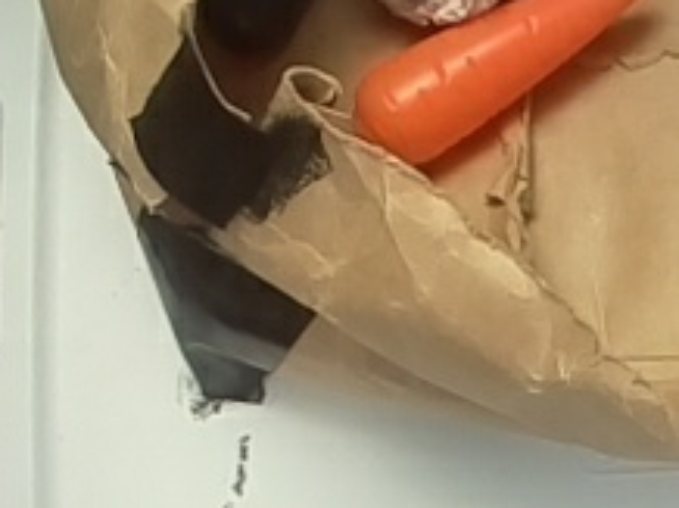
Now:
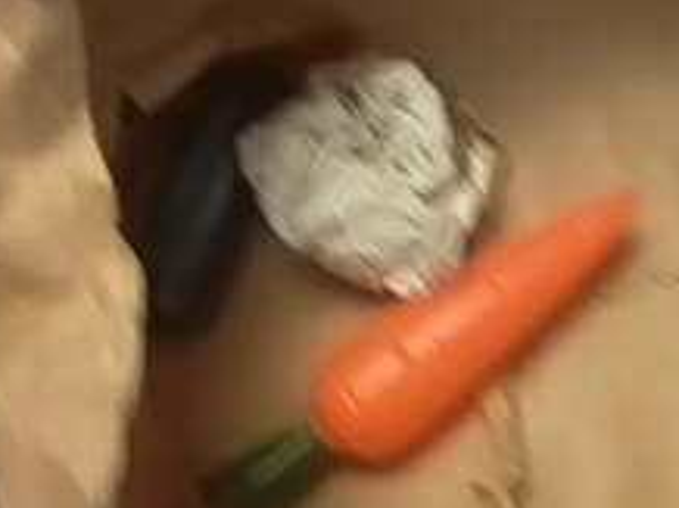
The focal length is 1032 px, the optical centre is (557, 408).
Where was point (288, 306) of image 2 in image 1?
[344, 38]
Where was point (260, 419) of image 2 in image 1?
hidden
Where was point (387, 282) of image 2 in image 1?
[434, 12]
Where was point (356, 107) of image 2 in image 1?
out of view
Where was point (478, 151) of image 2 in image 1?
out of view
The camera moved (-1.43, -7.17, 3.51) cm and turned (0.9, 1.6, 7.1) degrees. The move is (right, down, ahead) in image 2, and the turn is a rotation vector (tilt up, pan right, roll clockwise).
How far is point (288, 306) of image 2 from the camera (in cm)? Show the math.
Same point in image 1: (344, 38)
Lens distortion: small
With the camera's turn undone = (344, 38) rotated by (-0.9, -1.6, -7.1) degrees = (272, 85)
Parallax in y = 85 - 306 = -221 px
Pixels from centre = 85 - 408 = -323 px
Depth = (focal length * move down - pixels from centre * move ahead) / parallax = (1032 * (-7.17) - (-323) * 3.51) / (-221) = (-7399.44 - (-1133.73)) / (-221) = -6265.71 / (-221) = 28.4 cm
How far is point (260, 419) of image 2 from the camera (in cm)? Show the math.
Same point in image 1: hidden, so can't triangulate
Estimated depth: about 27.4 cm
